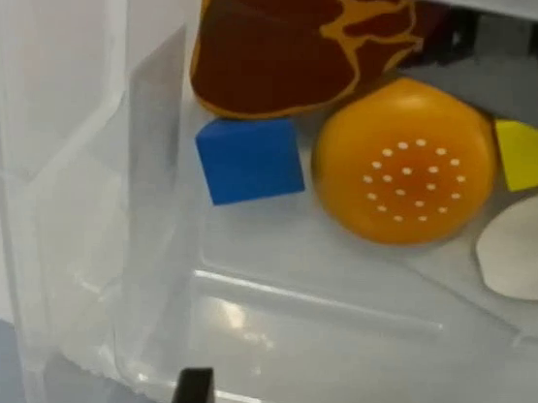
width (the blue block): 3.7cm
depth to the blue block: 26.7cm
